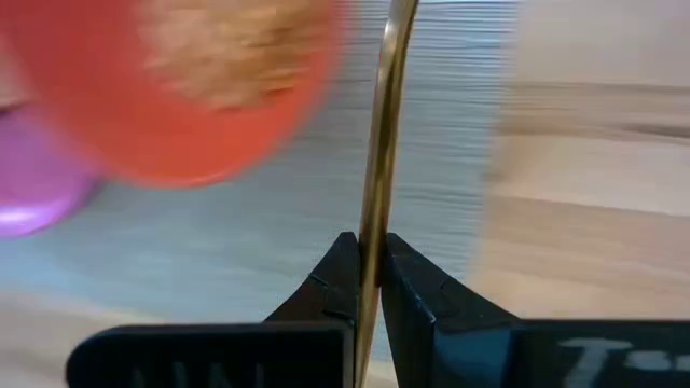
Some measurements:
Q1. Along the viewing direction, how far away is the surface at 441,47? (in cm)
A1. 17.0 cm

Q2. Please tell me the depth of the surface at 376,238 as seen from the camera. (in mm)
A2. 98 mm

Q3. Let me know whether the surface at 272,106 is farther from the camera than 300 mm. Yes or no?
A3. no

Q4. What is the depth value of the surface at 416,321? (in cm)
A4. 7.0 cm

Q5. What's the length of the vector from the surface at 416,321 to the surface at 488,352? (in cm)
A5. 2.6 cm

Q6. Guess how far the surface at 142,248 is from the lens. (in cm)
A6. 25.0 cm

